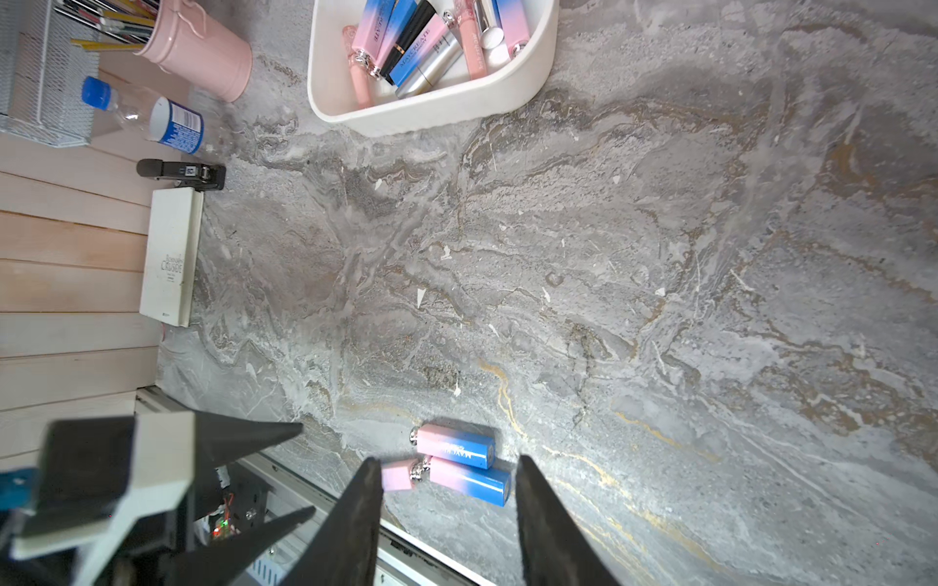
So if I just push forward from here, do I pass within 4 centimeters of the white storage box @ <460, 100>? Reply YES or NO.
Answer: NO
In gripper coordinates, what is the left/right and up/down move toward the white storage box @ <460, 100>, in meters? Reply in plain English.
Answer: The alignment correction needed for the white storage box @ <460, 100> in the tool frame is 0.006 meters to the right and 0.097 meters up.
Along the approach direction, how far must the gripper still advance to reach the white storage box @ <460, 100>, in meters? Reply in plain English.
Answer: Only counting the approach direction, the white storage box @ <460, 100> is forward of the fingertip plane by 0.242 meters.
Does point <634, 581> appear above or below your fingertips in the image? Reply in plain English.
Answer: In the image, point <634, 581> is below the fingertips.
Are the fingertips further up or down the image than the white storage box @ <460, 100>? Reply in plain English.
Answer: The fingertips are further down in the image.
